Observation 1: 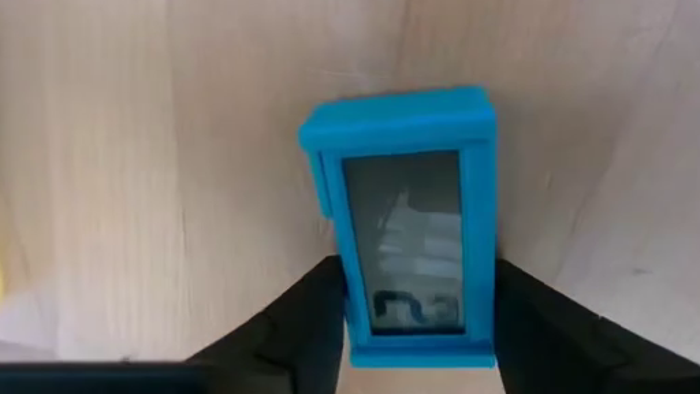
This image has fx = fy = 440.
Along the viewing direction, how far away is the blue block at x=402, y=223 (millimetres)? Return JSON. {"result_mm": 86}
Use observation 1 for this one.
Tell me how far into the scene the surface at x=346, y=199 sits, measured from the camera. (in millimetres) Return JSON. {"result_mm": 84}
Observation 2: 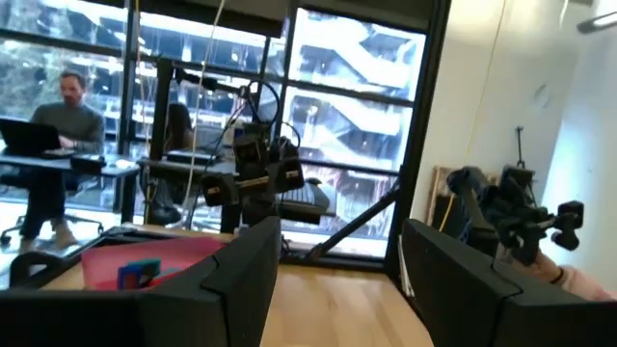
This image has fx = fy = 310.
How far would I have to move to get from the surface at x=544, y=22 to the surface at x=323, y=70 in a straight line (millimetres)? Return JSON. {"result_mm": 2261}
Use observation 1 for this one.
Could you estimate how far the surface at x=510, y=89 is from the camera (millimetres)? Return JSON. {"result_mm": 79}
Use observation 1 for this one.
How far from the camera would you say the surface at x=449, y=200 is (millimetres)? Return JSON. {"result_mm": 82}
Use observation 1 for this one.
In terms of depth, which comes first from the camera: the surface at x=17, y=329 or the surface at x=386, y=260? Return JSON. {"result": "surface at x=386, y=260"}
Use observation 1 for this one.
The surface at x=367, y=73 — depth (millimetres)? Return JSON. {"result_mm": 81}
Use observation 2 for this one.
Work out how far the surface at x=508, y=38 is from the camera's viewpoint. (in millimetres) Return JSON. {"result_mm": 3099}
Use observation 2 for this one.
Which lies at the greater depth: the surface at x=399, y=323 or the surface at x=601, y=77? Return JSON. {"result": "surface at x=601, y=77"}
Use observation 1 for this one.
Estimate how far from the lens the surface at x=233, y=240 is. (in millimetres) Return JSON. {"result_mm": 105}
